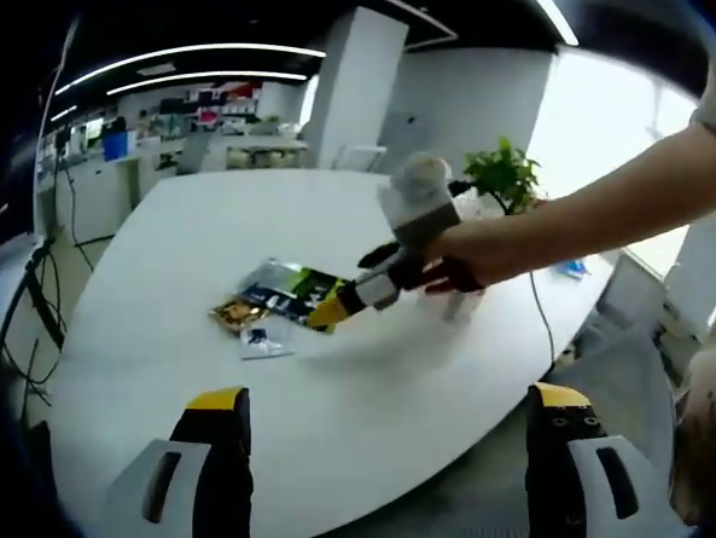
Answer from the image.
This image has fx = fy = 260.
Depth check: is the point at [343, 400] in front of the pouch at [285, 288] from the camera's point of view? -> yes
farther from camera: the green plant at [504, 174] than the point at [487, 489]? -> yes
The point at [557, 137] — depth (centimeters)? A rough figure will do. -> 160
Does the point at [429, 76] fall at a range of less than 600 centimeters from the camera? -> yes
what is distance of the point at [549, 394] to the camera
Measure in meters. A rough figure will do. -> 0.07
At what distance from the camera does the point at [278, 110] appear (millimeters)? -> 4709
